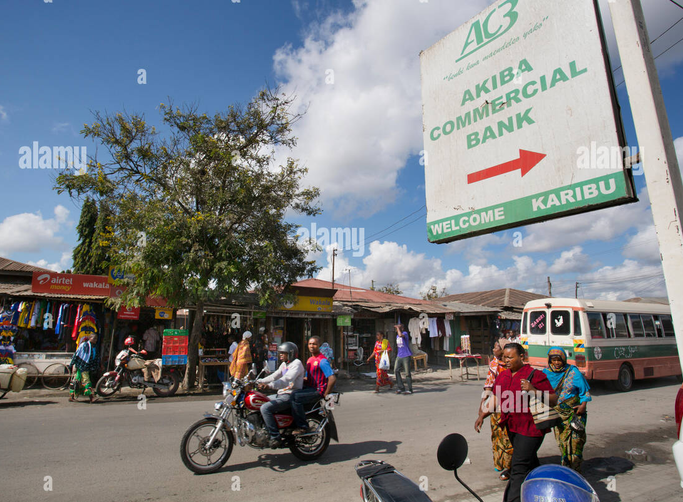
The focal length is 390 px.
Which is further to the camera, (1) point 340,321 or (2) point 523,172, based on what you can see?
(1) point 340,321

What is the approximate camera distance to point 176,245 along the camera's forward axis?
11050 mm

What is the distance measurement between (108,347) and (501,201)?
14149 mm

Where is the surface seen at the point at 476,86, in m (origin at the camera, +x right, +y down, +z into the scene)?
(1.17, -1.41, 3.49)

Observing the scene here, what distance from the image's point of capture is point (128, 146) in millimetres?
12159

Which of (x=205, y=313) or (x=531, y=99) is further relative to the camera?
(x=205, y=313)

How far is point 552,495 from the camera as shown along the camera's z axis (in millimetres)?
1917

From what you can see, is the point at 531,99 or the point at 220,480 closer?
the point at 531,99

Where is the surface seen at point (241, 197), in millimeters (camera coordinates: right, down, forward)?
(-3066, -1616, 11945)

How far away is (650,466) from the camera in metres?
5.34

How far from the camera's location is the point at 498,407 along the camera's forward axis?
385 cm

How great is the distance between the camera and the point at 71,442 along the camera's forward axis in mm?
5837

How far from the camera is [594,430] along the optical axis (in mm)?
7226

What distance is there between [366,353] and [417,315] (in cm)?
315

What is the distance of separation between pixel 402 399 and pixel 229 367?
208 inches

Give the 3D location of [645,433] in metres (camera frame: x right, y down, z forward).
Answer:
(5.52, 3.33, 7.10)

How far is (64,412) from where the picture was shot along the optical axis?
8.27m

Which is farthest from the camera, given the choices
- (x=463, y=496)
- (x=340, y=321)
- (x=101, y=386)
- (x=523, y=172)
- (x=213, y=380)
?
(x=340, y=321)

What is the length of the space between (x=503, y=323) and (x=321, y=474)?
20.1 meters

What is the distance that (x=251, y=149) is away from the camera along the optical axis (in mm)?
13441

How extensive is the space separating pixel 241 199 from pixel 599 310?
11168mm

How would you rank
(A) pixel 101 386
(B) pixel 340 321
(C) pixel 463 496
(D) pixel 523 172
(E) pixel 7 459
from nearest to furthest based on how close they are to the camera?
(D) pixel 523 172, (C) pixel 463 496, (E) pixel 7 459, (A) pixel 101 386, (B) pixel 340 321

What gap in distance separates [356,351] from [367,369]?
46.7 inches
